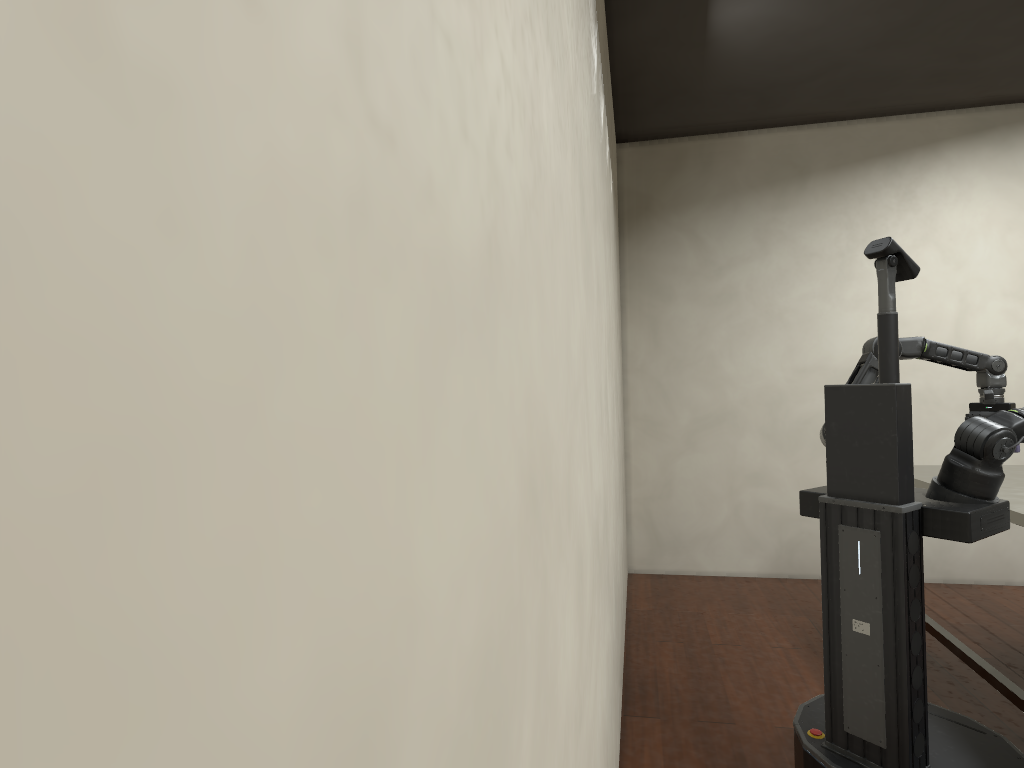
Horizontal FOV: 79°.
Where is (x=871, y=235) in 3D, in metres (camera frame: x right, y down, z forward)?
(2.329, -0.962, 4.029)

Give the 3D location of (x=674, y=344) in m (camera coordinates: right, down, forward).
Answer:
(1.115, -0.271, 4.268)

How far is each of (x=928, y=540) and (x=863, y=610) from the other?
2862mm

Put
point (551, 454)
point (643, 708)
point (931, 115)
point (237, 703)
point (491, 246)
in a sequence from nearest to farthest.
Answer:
point (237, 703), point (491, 246), point (551, 454), point (643, 708), point (931, 115)

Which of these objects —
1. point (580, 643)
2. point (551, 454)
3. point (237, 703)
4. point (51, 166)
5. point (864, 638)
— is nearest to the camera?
point (51, 166)

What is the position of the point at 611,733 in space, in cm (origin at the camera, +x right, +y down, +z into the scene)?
(27.5, 96.6, 171.9)

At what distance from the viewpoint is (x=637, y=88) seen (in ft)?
11.66

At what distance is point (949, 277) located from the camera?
3939mm

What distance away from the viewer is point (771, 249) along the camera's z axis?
414.8 centimetres

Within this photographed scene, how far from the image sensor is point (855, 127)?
4050 millimetres

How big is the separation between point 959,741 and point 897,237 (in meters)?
3.19

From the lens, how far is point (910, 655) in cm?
161.0

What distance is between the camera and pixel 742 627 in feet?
10.86

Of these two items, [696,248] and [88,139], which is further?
[696,248]

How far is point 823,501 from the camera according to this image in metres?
1.77

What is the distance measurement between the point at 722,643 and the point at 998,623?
152.0 centimetres

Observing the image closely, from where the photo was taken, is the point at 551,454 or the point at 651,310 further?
the point at 651,310

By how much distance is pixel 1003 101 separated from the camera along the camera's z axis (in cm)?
384.2

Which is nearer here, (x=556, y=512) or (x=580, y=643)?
(x=556, y=512)

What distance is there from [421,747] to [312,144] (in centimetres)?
23.8

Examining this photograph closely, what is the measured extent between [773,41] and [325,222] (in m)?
3.62

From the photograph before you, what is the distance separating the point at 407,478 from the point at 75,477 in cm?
15.4

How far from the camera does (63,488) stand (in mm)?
102
